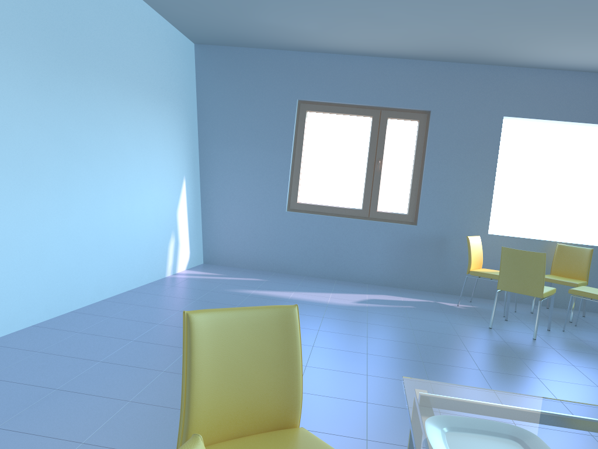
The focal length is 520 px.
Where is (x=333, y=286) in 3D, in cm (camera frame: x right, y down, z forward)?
(36, 65, 550)

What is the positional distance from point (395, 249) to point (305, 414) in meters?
3.60

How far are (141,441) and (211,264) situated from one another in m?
4.10

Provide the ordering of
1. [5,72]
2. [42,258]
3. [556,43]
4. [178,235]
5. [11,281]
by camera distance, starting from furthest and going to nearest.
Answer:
1. [178,235]
2. [556,43]
3. [42,258]
4. [11,281]
5. [5,72]

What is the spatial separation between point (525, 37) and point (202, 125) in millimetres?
3442

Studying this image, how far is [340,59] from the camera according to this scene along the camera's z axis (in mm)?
5708

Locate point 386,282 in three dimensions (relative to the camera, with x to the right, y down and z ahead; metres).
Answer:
(0.98, 0.65, 5.80)

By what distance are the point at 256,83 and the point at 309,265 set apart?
84.4 inches

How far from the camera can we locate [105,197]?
386 centimetres

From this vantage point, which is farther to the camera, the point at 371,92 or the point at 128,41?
the point at 371,92

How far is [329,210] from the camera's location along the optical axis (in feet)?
19.3

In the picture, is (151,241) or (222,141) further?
(222,141)

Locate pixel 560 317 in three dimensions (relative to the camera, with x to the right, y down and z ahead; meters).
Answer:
(2.57, 0.92, 5.10)

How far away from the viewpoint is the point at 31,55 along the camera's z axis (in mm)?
3017

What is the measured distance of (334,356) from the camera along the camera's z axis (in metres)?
3.22

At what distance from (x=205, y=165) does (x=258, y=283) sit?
1619mm

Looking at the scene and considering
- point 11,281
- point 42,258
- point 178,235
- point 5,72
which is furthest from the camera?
point 178,235

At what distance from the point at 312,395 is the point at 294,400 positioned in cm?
122

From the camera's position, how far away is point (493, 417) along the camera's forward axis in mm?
1108

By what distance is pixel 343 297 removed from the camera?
16.3ft

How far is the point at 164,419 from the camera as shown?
2.18 metres

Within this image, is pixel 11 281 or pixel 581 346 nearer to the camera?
pixel 11 281

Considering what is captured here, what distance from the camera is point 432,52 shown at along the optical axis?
5.25 m
